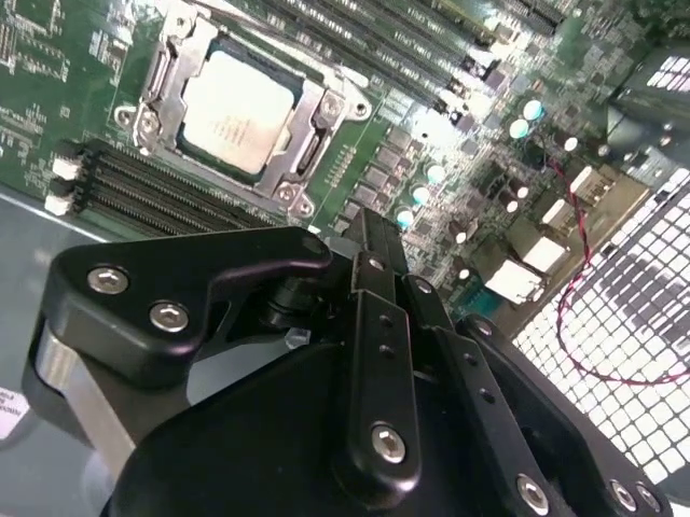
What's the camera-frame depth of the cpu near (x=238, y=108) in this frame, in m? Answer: About 0.19 m
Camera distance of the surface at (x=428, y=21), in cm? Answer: About 18 cm
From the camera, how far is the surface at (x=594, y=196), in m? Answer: About 0.20 m
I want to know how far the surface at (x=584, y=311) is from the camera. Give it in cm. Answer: About 18 cm
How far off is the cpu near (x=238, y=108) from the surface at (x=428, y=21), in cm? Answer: About 9 cm
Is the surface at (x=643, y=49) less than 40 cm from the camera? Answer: Yes
